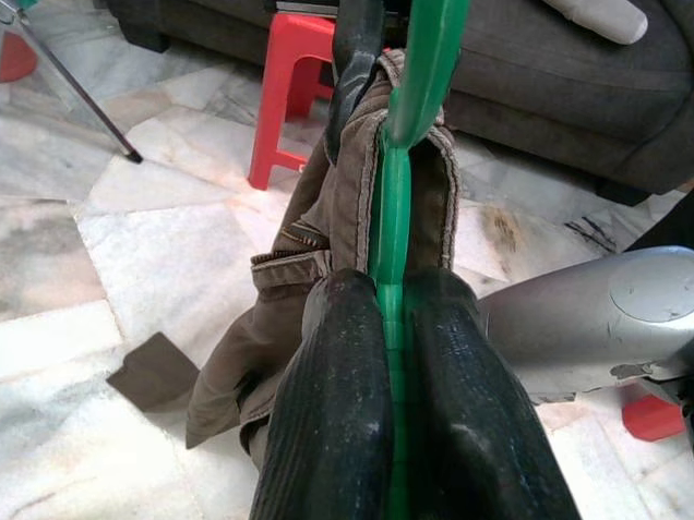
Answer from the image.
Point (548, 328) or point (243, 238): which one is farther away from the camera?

Point (243, 238).

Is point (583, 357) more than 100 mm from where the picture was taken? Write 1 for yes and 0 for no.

1

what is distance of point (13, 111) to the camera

About 1109 mm.

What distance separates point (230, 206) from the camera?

About 1087 mm.

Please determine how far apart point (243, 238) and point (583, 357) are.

About 856 mm.

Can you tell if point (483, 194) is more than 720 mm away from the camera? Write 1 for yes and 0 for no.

1

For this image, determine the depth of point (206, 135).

About 1214 mm.

